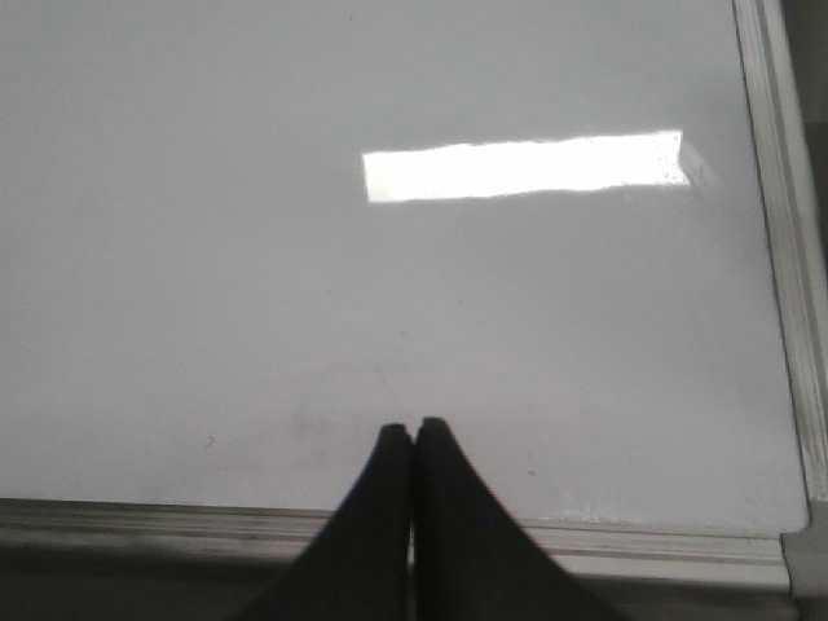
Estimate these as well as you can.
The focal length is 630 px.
[request] What is the forward (approach-axis) distance from the jaw tips to the whiteboard at (388, 296)?
[reply] 15.5 centimeters forward.
[request] Looking at the gripper, is the whiteboard at (388, 296) off to its left or its right?
[reply] Left!
